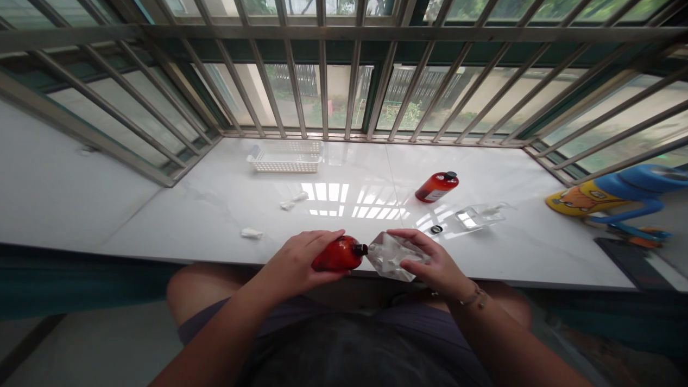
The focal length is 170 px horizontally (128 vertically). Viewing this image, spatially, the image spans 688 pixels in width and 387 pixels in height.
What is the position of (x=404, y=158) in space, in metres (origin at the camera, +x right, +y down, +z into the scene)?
(0.303, -0.236, 0.867)

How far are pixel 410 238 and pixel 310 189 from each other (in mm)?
1090

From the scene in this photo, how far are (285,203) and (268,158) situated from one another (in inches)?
12.92

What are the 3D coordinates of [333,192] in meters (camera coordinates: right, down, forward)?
(-0.087, -0.010, 1.255)

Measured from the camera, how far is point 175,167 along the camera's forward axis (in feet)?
1.95

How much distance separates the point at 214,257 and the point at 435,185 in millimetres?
676

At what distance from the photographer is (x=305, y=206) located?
1.57m

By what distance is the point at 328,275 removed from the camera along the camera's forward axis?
0.28 meters

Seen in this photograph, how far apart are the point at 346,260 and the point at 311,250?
6.2 cm

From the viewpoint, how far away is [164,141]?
3.860 feet

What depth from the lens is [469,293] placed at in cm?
26.9

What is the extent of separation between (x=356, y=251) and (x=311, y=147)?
559mm

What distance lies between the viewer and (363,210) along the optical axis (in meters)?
2.11

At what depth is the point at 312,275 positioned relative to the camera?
26.5cm

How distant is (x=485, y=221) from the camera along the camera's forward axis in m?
0.49

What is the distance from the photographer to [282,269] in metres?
0.25

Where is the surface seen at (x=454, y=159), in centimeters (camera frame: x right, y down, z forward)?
(54.4, -22.2, 86.8)
